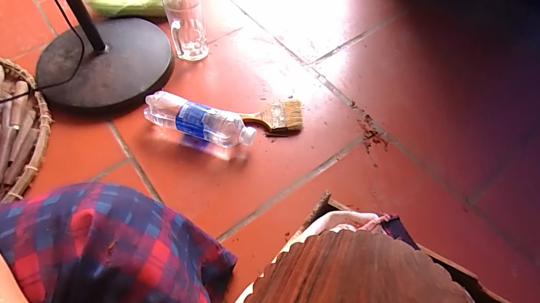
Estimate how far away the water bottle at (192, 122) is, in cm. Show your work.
Edges: (145, 102), (254, 138)
True span: about 21.3 cm
Span in pixels = sqrt((254 - 145)^2 + (138 - 102)^2) = 115 px
Focal length: about 320 px
Distance from the camera = focal length * true span / span in pixels = 320 * 21.3 / 115 = 59.3 cm
